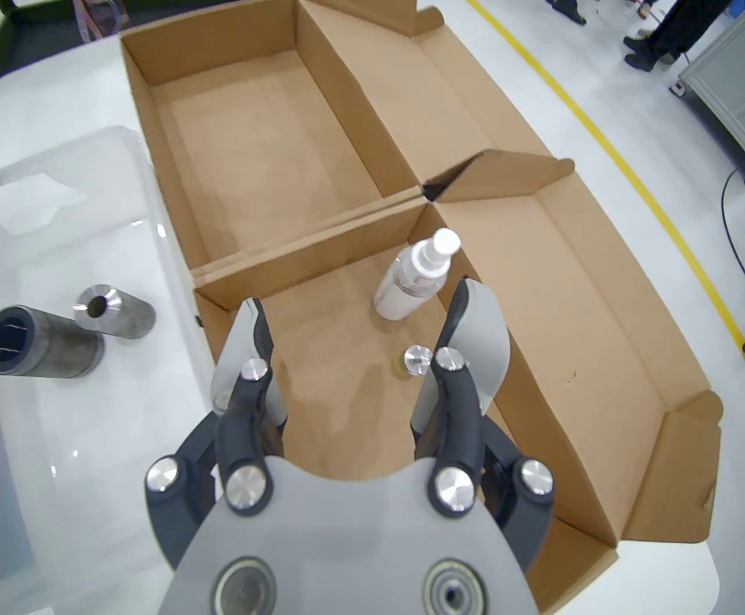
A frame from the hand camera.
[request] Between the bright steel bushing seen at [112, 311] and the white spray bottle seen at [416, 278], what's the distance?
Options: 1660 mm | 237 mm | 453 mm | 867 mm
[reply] 237 mm
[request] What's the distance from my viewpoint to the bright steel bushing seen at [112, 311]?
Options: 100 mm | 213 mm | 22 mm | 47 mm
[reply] 213 mm
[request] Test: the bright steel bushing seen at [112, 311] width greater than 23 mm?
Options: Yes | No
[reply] Yes
